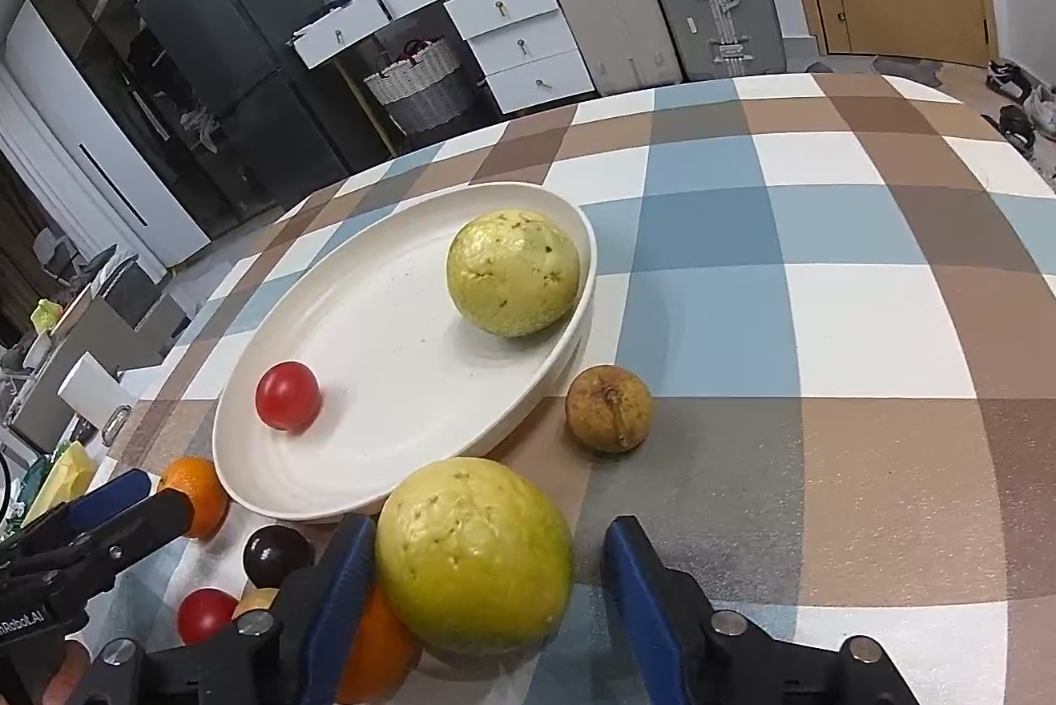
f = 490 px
distance from the plate at (384, 447) to the tabletop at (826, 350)?
a. 0.148 m
b. 0.245 m
Answer: a.
Jaw opening for the guava?
a. 0.077 m
b. 0.042 m
c. 0.142 m
d. 0.023 m
Answer: b.
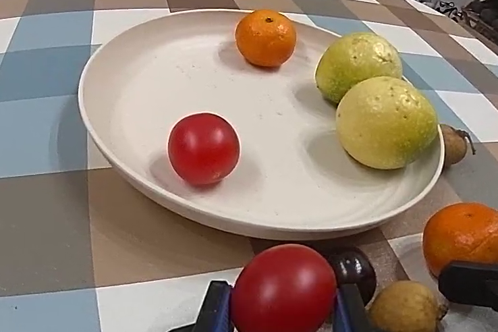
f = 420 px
Jaw opening for the red tomato?
a. 0.031 m
b. 0.067 m
Answer: a.
